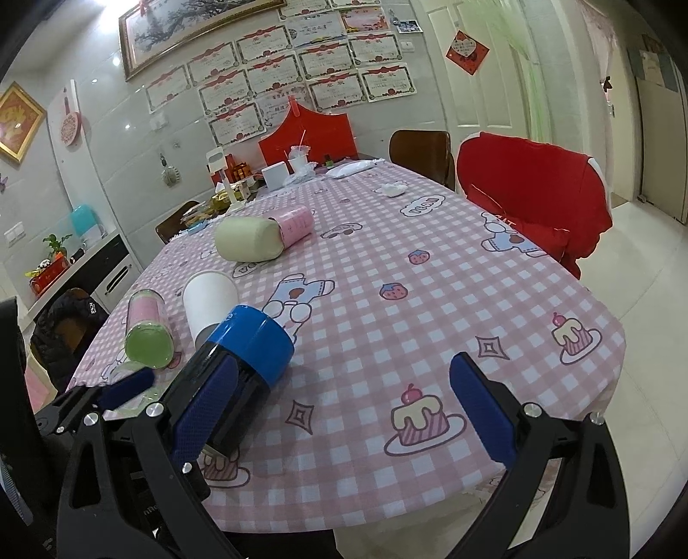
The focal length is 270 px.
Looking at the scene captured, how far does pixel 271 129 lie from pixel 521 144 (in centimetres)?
113.9

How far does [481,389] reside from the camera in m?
0.080

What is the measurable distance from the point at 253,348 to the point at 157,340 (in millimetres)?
171

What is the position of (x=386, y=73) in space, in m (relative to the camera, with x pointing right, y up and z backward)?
(0.228, 1.079, -1.058)

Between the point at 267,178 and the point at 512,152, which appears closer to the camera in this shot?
the point at 512,152

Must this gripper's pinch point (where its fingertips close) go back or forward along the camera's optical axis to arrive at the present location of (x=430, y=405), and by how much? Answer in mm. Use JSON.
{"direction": "forward", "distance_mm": 30}

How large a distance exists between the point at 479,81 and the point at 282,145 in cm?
174.3

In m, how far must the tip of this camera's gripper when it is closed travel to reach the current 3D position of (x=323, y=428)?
0.078

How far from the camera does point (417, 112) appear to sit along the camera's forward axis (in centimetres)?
119.0

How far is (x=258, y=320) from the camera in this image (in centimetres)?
19.0

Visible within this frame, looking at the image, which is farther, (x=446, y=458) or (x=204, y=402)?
(x=446, y=458)

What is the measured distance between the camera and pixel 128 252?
4.176ft

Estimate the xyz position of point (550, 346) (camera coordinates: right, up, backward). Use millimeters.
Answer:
(162, -51, -156)

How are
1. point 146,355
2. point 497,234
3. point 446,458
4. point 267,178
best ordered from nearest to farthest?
point 446,458 < point 146,355 < point 497,234 < point 267,178

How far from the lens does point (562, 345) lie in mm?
151

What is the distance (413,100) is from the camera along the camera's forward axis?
3.783 ft

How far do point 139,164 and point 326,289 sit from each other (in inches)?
59.66

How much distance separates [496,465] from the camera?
0.355 feet

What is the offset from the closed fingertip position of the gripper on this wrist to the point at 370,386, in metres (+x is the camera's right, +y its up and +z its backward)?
(0.020, -0.042, -0.057)

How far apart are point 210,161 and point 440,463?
0.950m

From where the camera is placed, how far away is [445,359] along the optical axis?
185mm

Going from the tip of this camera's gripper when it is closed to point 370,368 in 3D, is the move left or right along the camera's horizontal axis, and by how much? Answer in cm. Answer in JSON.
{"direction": "right", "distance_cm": 2.1}

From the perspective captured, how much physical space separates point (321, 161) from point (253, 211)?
489 mm

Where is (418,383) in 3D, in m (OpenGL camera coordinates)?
(0.054, -0.074, -0.176)

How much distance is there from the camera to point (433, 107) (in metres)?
1.179

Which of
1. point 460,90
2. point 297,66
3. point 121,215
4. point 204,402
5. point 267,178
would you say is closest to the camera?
point 204,402

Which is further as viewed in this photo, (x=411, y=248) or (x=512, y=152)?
(x=512, y=152)
